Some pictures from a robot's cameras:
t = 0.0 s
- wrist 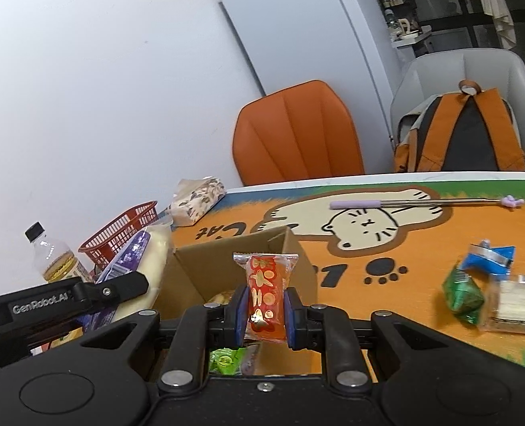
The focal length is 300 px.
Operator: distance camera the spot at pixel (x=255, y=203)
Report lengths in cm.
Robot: Around 65.4 cm.
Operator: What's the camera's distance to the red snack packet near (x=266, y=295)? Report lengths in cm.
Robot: Around 13.8 cm.
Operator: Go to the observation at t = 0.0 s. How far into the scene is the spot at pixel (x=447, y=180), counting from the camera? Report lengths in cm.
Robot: Around 42.5 cm.
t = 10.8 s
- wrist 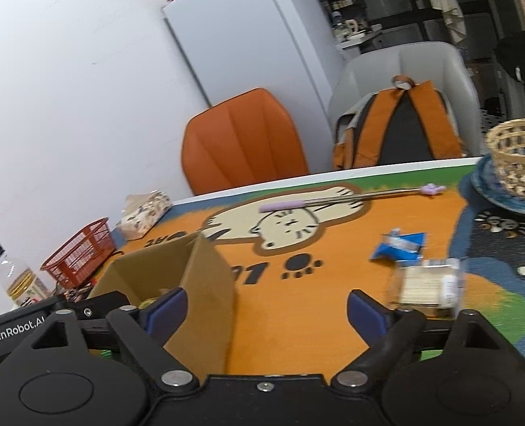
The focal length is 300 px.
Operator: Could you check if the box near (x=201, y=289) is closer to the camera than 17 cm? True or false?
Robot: False.
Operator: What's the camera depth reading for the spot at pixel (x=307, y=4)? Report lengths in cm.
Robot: Around 102.2 cm.
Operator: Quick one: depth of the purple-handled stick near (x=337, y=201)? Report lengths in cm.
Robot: Around 45.9 cm.
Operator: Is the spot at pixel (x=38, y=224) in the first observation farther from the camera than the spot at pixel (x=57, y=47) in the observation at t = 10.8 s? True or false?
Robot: False.
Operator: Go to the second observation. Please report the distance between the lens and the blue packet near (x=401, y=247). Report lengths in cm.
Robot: Around 28.8 cm.
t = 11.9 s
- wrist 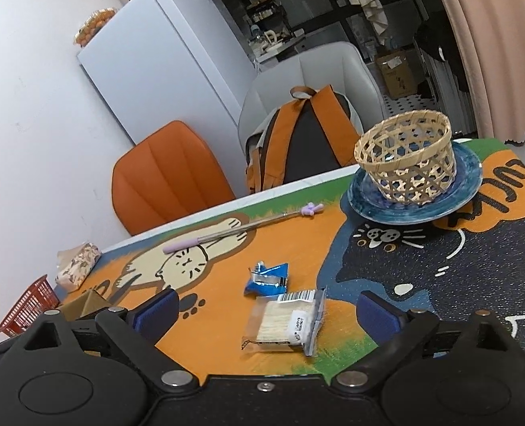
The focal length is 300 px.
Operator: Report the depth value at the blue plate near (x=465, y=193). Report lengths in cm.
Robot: Around 24.4 cm.
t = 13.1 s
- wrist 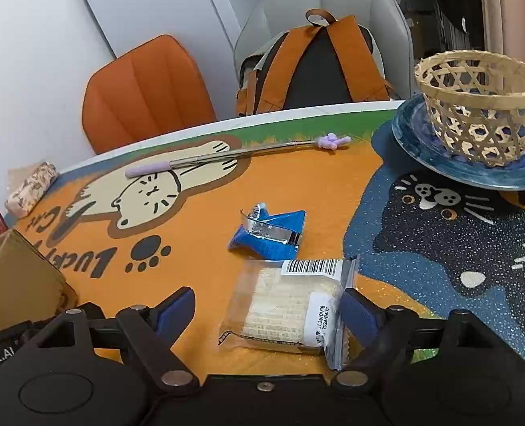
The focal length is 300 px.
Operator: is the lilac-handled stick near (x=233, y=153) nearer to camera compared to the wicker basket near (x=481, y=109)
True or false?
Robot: False.
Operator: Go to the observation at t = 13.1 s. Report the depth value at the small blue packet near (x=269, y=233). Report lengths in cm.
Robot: Around 20.3 cm.
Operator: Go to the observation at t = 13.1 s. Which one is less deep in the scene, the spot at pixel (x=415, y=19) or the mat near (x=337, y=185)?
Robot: The mat near (x=337, y=185).
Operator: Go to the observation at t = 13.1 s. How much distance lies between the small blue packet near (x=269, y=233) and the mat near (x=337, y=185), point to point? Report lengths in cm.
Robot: Around 8.6 cm.
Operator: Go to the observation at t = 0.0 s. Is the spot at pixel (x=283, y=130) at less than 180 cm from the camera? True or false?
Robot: True.
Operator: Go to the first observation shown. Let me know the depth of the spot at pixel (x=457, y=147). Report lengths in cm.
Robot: Around 58.4 cm.
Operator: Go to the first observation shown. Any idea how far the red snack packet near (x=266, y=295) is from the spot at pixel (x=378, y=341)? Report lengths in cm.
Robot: Around 6.8 cm.
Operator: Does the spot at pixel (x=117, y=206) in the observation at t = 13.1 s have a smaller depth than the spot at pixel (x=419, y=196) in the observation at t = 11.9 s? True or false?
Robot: False.
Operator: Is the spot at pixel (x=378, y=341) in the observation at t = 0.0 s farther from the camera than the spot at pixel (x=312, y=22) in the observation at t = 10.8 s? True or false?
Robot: False.
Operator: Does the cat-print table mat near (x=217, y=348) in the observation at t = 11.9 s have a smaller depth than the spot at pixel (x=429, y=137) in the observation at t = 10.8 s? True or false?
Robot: True.
